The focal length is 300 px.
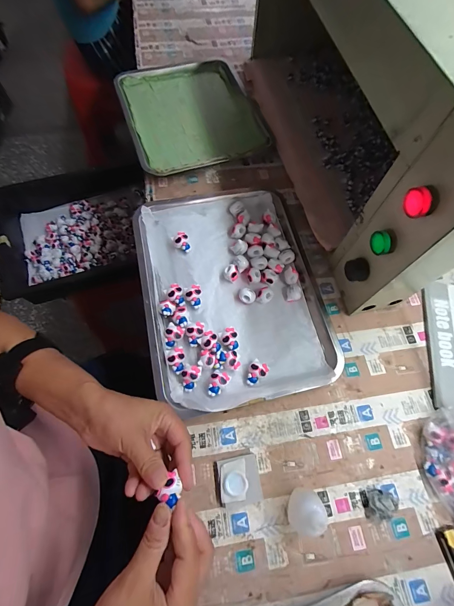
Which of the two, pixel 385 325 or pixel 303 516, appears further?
pixel 385 325

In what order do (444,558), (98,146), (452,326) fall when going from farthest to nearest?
(98,146) > (452,326) > (444,558)

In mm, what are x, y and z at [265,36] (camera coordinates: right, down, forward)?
(91, -627, 707)

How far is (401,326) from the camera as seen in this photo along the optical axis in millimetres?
458

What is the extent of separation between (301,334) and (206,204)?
27.5cm

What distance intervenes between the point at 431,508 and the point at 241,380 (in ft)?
0.92

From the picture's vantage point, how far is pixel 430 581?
0.34 m

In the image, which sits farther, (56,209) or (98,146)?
(98,146)

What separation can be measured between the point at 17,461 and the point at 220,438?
8.58 inches

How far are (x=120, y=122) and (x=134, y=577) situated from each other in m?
1.60

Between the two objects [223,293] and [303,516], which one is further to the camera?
[223,293]

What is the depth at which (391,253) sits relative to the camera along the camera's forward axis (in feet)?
1.15

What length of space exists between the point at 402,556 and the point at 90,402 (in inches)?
15.74

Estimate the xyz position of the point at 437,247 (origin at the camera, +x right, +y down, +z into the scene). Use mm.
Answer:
(202, -53, 289)

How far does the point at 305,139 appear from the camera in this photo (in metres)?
0.61

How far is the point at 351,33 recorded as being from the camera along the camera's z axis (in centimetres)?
67.5

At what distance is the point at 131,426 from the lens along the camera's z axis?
0.978 ft

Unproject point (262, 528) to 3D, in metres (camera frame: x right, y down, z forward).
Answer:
(0.042, 0.266, 0.354)

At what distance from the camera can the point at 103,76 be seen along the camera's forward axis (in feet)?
3.19

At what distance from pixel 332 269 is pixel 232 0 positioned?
89.9cm

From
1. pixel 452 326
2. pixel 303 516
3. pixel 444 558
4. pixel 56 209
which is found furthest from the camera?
pixel 56 209

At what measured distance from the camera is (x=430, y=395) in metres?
0.42

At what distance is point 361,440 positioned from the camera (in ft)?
1.30
